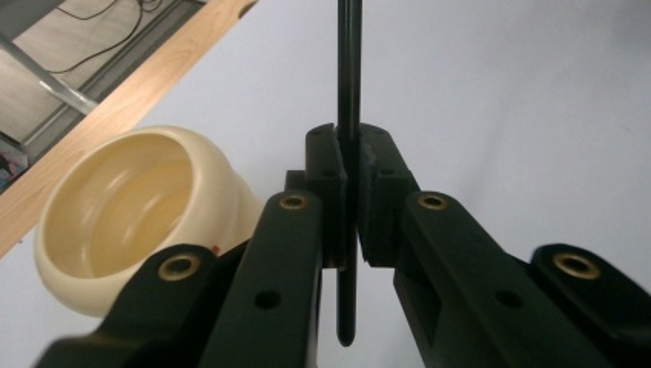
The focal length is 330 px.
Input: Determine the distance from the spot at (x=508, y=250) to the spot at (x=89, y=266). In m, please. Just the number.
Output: 0.24
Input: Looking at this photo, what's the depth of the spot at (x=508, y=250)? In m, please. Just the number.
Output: 0.21
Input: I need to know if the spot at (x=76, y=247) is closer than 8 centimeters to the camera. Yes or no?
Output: No.
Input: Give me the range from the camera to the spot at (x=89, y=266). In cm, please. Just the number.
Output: 18
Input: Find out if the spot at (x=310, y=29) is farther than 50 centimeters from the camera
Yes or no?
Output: No.
